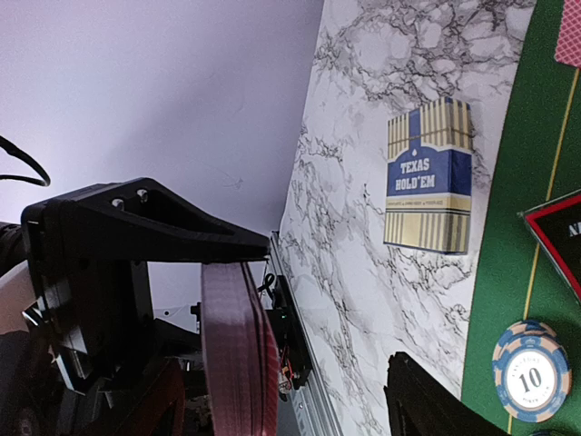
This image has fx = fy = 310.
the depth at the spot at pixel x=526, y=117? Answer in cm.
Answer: 11.7 centimetres
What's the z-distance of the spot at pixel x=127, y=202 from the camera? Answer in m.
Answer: 0.120 metres
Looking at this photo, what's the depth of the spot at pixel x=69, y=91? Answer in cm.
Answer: 42.5 centimetres
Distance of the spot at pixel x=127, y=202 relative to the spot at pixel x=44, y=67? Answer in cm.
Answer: 50.9 centimetres
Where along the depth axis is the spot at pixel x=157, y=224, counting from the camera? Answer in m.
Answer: 0.109 metres
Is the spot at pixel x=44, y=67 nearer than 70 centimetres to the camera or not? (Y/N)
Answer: Y
